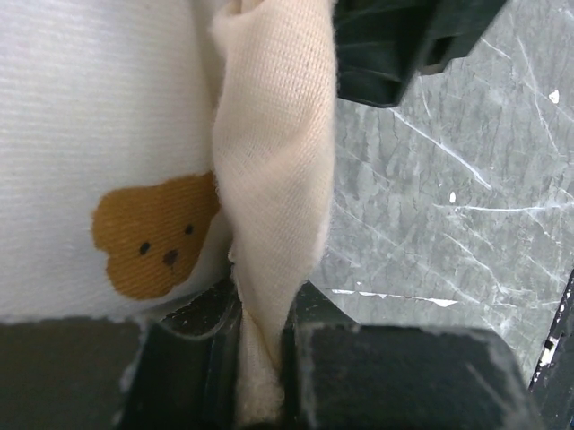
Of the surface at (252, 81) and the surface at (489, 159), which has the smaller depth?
surface at (252, 81)
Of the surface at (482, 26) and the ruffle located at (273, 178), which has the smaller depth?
ruffle located at (273, 178)
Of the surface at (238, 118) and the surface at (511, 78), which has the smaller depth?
surface at (238, 118)
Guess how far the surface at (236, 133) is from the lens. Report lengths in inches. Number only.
2.8
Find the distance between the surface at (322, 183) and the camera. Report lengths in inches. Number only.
3.0
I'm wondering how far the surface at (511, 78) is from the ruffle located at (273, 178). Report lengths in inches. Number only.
10.3
